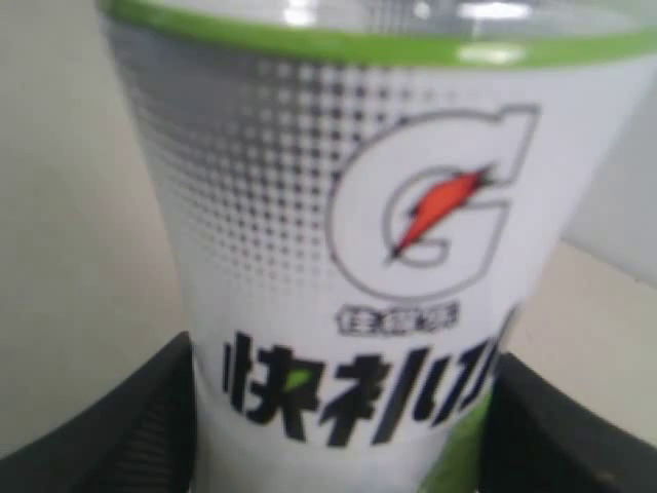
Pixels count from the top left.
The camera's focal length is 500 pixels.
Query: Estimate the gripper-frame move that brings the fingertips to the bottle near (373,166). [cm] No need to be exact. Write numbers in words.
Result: Right zero centimetres; up six centimetres; back five centimetres.
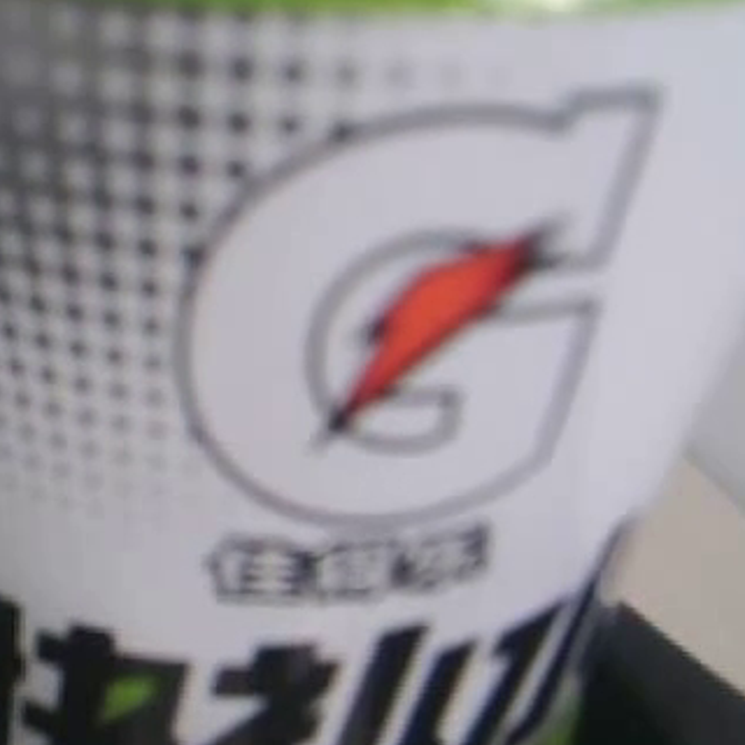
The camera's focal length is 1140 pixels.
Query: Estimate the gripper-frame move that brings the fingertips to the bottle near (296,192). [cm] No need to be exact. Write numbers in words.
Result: Right zero centimetres; up six centimetres; back five centimetres.
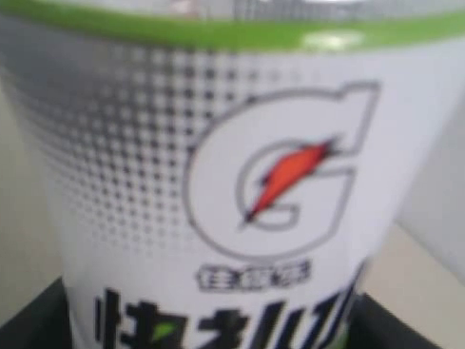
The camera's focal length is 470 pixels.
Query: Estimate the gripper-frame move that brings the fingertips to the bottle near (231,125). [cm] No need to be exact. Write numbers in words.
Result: Right zero centimetres; up six centimetres; back five centimetres.
